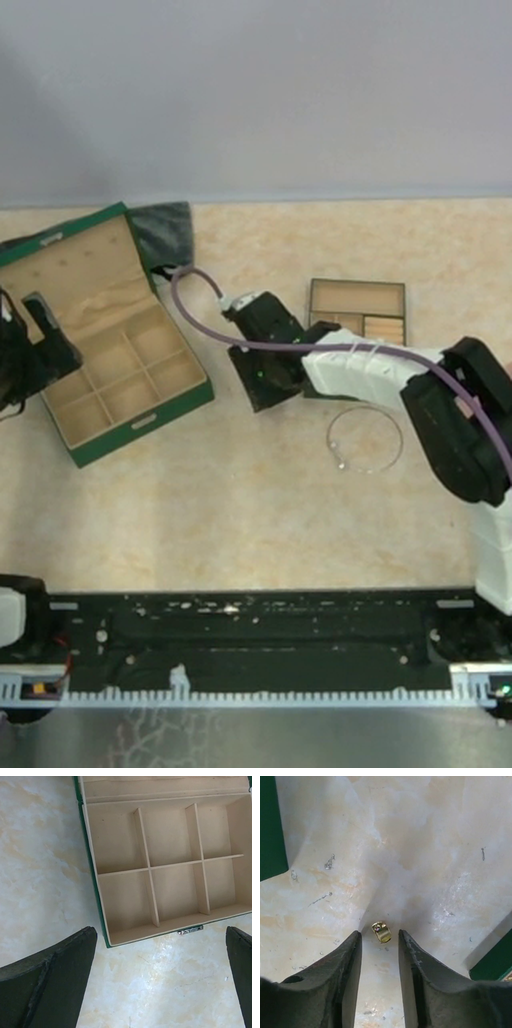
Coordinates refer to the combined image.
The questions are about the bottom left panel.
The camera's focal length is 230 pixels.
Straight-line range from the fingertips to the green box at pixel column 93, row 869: 0.14 m.
